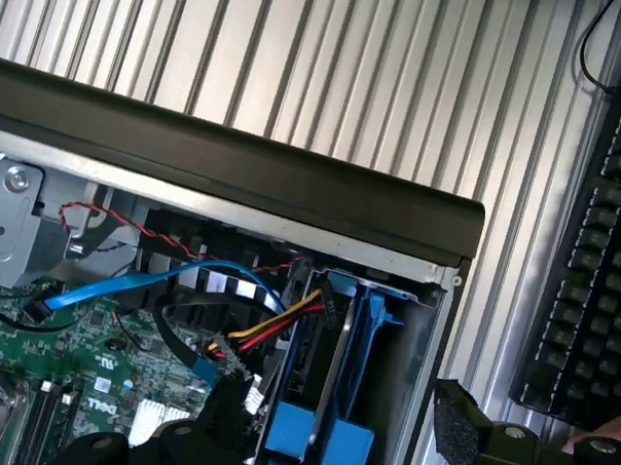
depth at the disk at (x=284, y=431): 21.4 cm
depth at pixel (x=174, y=412): 34.6 cm
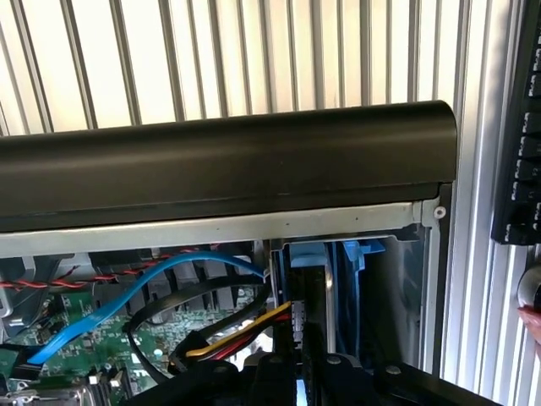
depth at the disk at (x=309, y=291): 16.0 cm
depth at the case at (x=229, y=169): 12.8 cm
